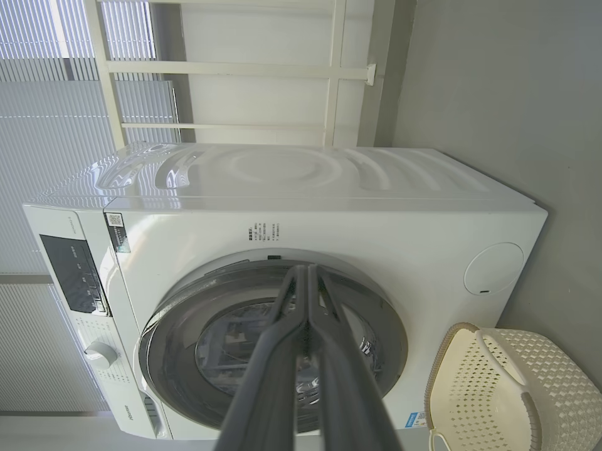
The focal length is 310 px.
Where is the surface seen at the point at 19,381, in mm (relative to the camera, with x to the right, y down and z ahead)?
(-1571, 870, 1622)

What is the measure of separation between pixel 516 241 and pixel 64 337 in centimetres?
195.0

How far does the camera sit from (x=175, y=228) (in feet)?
1.382

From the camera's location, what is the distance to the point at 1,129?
1062 mm

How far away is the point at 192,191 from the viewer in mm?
460

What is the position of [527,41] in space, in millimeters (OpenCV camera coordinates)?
(404, -329, 533)

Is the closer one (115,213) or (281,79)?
(115,213)

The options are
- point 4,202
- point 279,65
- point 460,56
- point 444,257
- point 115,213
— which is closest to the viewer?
point 115,213

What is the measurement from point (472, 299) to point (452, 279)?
0.065 metres

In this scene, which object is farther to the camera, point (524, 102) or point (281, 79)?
point (281, 79)

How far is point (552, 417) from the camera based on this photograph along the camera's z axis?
340 millimetres

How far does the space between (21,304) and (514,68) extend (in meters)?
2.053

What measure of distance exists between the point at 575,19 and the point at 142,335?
79.2 centimetres

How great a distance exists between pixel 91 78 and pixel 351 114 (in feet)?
3.061

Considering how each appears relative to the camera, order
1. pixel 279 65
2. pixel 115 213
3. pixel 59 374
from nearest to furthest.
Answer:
pixel 115 213
pixel 279 65
pixel 59 374

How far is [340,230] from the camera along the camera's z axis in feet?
1.463

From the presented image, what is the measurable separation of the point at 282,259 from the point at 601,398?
44.6 cm

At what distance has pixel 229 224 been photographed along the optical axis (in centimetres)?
43.0

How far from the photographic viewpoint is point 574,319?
1.499ft

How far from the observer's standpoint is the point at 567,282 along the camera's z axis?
472mm

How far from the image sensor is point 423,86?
0.934m

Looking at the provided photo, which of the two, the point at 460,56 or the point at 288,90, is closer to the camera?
the point at 460,56

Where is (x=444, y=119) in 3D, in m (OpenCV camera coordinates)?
(0.385, -0.285, 0.823)
